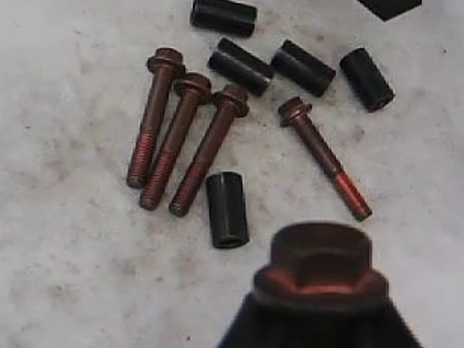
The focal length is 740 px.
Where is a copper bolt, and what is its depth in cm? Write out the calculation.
Position in the image: (167, 67)
Edge pixels: (126, 176), (172, 49)
Apparent size = sqrt((172 - 126)^2 + (176 - 49)^2) = 135 px
Physical size: about 6.9 cm
Distance = focal length * physical size / apparent size = 740 * 6.9 / 135 = 37.8 cm
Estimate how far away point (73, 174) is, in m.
0.347
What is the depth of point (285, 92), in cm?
41.0
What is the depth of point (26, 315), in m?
0.312
